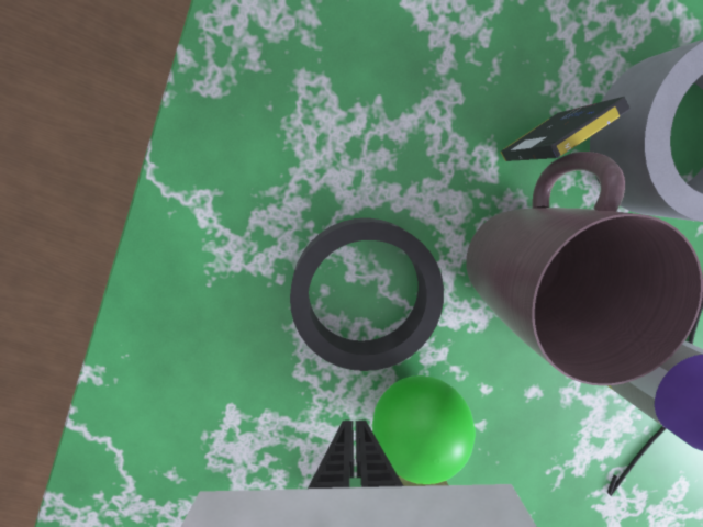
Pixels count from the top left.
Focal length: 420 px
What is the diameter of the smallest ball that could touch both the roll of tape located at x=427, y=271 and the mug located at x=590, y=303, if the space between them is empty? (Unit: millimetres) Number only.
21
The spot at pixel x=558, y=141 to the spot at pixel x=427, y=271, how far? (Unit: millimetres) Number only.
103
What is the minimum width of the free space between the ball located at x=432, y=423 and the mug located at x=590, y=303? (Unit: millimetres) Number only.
55
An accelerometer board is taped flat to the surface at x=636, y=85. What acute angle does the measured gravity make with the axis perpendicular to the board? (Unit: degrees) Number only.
90
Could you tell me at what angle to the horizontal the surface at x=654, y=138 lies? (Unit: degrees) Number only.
0
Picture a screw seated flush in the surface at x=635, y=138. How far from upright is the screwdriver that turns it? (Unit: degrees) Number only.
90
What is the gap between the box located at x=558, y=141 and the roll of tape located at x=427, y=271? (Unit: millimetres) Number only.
78
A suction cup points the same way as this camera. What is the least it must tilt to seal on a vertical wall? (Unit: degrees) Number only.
77
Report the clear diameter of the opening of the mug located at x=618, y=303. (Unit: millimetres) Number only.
80
